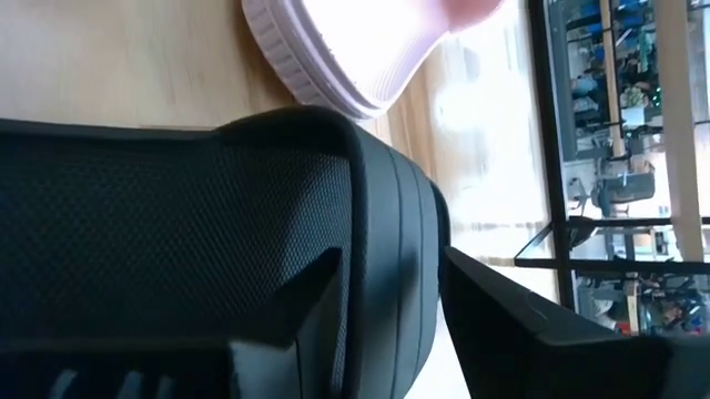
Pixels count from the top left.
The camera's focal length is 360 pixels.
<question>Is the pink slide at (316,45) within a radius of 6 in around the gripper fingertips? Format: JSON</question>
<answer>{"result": true}</answer>
